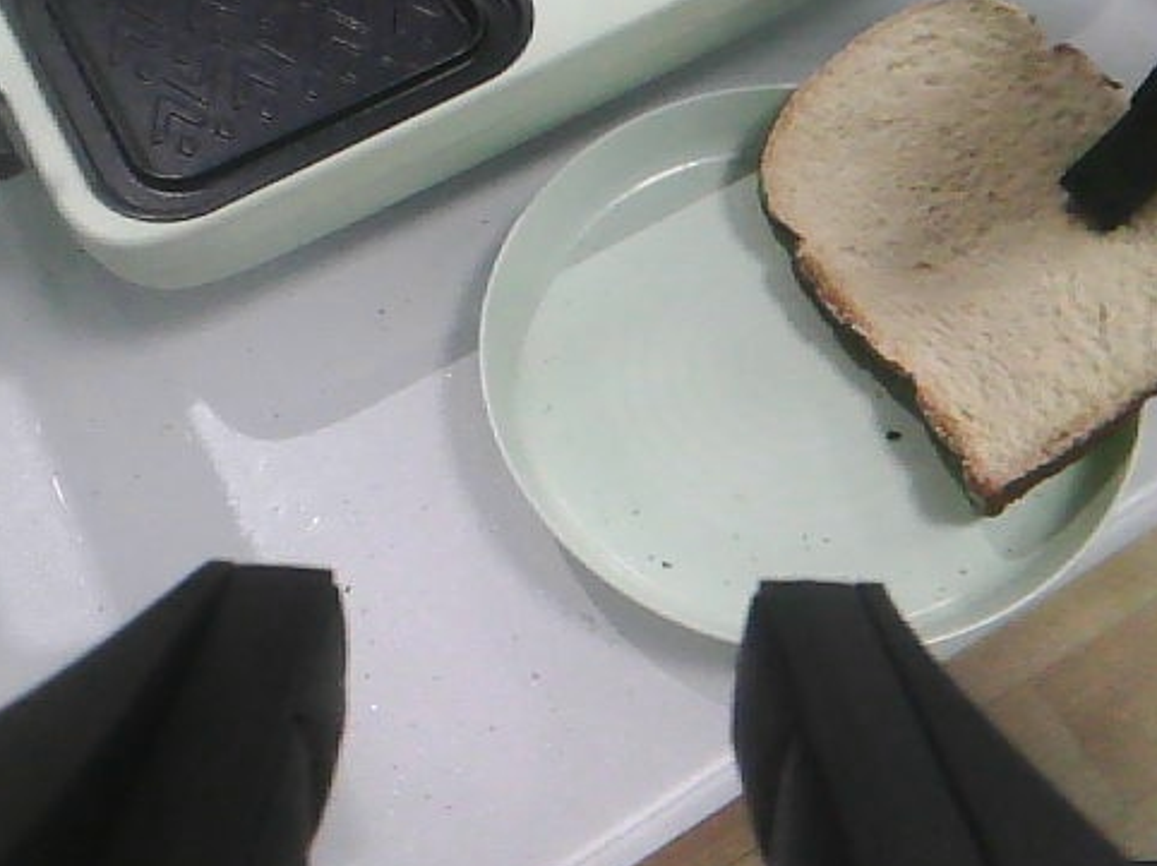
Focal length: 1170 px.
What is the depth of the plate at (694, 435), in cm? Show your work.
Actual span: about 17.8 cm
Edge pixels: (543, 187), (991, 625)
Span in pixels = sqrt((991 - 543)^2 + (625 - 187)^2) = 627 px
Depth = focal length * actual span / span in pixels = 1170 * 17.8 / 627 = 33.2 cm
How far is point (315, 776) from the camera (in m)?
0.103
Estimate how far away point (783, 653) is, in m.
0.101
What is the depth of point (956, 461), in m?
0.317
